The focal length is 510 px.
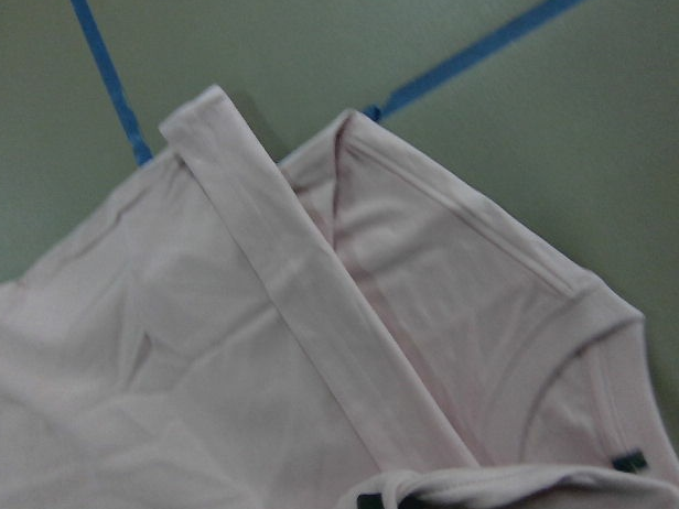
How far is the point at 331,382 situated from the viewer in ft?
0.801

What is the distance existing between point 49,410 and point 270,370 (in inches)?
5.32

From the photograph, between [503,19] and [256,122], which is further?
[256,122]

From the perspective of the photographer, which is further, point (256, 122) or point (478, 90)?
point (256, 122)

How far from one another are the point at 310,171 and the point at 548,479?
170 millimetres

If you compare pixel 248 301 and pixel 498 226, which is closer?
pixel 498 226

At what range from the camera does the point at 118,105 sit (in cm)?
29.8

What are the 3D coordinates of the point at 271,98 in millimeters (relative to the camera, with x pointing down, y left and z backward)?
(-83, 36, -270)

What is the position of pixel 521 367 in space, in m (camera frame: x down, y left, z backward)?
(0.049, -0.080, -0.222)

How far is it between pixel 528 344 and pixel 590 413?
3.7 centimetres

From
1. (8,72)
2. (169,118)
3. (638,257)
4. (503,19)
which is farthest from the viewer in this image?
(8,72)

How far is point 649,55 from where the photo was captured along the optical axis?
0.222 meters

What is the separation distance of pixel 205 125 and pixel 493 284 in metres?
0.171

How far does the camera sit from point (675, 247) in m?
0.212

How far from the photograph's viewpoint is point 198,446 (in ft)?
0.852

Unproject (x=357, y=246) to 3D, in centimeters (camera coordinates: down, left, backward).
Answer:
(-0.4, -0.9, -24.7)

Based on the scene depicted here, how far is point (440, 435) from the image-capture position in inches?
8.92

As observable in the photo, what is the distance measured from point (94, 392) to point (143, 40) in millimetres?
203

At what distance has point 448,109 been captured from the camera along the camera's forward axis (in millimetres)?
244

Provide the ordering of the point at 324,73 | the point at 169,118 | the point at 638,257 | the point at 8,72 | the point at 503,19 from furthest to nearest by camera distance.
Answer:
1. the point at 8,72
2. the point at 169,118
3. the point at 324,73
4. the point at 503,19
5. the point at 638,257

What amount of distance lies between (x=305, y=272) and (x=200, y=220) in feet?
0.221

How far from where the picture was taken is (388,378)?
236 mm

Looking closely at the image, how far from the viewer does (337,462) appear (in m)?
0.240
